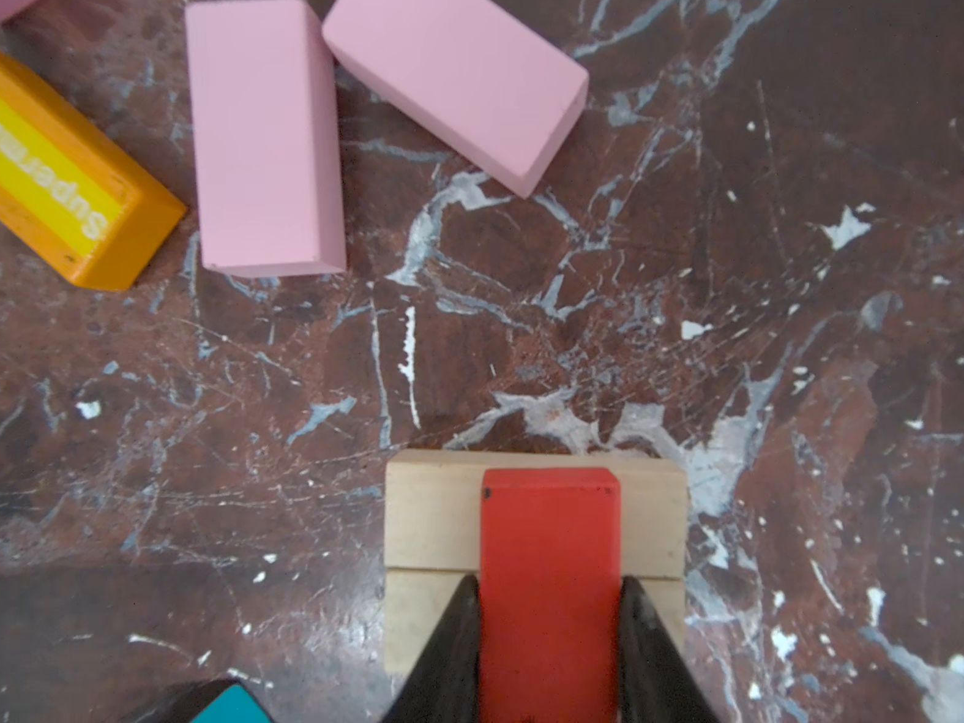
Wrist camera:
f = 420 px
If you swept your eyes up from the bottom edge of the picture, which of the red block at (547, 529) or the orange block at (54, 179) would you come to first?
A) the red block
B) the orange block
A
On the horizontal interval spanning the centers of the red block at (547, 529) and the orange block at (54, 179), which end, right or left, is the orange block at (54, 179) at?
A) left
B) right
A
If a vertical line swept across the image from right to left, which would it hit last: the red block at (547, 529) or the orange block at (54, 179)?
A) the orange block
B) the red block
A
